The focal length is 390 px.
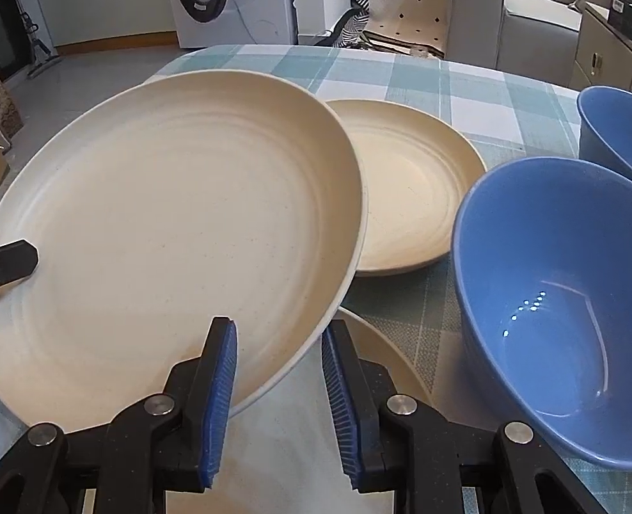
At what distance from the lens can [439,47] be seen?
5.201 ft

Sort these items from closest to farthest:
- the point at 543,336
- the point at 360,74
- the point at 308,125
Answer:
the point at 308,125
the point at 543,336
the point at 360,74

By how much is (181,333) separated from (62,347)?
0.056 metres

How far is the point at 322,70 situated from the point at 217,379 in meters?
0.443

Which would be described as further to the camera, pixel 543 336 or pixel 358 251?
pixel 543 336

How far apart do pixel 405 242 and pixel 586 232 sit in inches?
4.81

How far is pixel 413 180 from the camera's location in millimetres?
298

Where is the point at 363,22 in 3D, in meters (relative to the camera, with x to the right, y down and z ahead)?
(0.269, -1.196, 1.755)

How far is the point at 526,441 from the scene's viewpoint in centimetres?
6.7

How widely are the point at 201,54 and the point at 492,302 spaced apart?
0.531m

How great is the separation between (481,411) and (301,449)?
0.098 m

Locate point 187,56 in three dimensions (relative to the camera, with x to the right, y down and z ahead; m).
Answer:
(-0.190, -0.304, 0.517)

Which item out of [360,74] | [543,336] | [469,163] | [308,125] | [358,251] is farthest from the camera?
[360,74]

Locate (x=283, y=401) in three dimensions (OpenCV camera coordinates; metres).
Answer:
(-0.015, 0.073, 0.188)

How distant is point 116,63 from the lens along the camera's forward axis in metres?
1.749

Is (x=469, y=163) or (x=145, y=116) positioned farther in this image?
(x=469, y=163)

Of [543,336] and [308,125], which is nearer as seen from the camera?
[308,125]

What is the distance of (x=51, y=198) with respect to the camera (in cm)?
18.5

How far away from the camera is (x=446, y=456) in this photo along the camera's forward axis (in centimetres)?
6.6

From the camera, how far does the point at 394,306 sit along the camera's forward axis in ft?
0.767

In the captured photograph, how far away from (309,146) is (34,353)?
0.155 m

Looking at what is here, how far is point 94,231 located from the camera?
0.575 feet

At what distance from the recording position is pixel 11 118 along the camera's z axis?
129.9 centimetres
